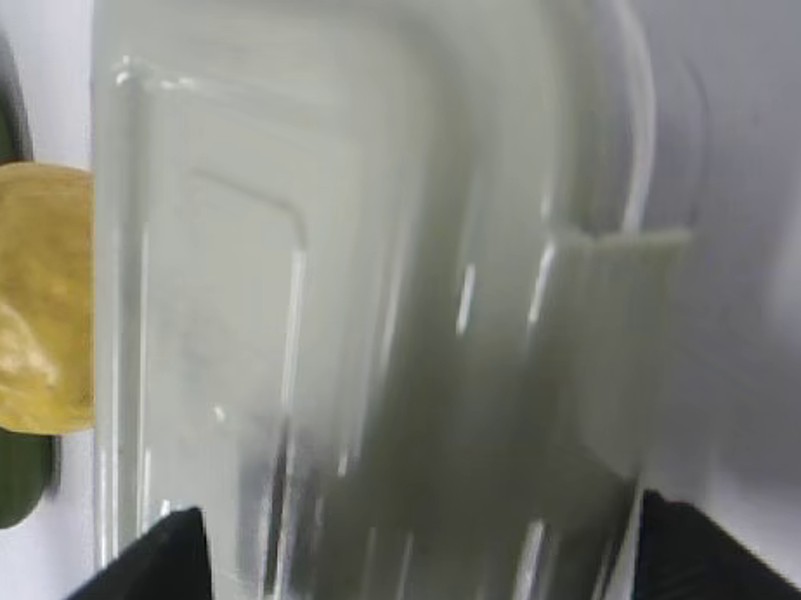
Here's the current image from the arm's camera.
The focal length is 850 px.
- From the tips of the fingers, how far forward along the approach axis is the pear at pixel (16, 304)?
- 10.5 centimetres.
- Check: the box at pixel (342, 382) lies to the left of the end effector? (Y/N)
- Y.
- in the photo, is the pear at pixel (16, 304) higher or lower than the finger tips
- Higher.
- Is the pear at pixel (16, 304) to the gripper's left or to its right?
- Left.
